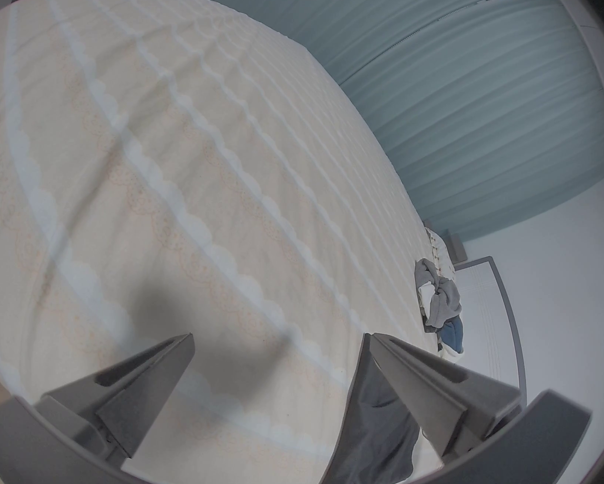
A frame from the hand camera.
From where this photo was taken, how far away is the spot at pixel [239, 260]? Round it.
0.14 m
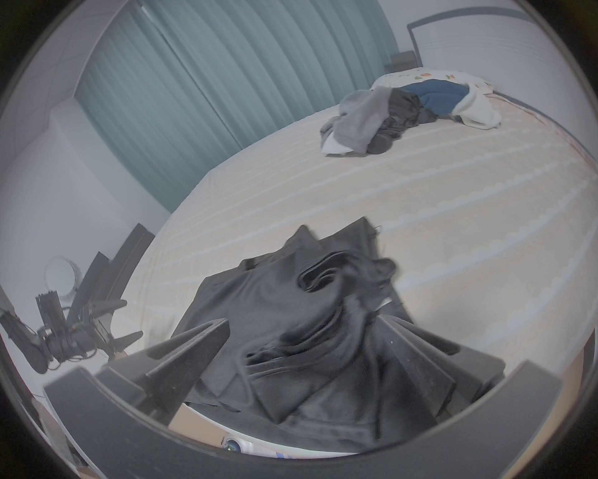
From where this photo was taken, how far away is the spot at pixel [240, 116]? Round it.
1.20 m
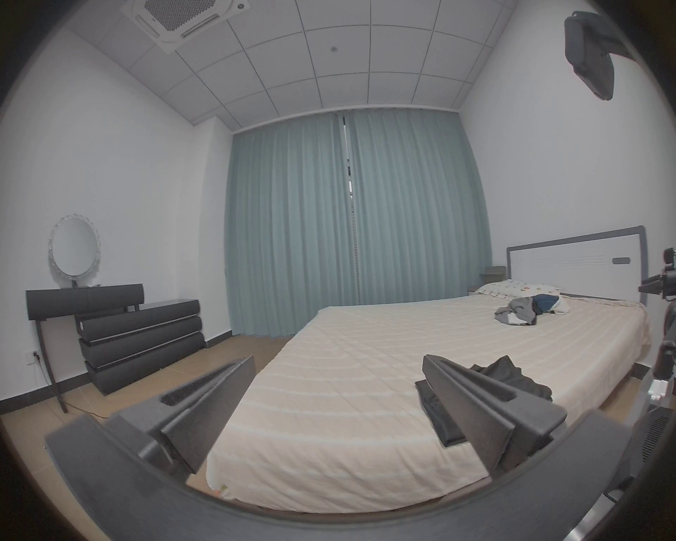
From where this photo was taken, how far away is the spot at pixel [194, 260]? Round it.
1.67 m
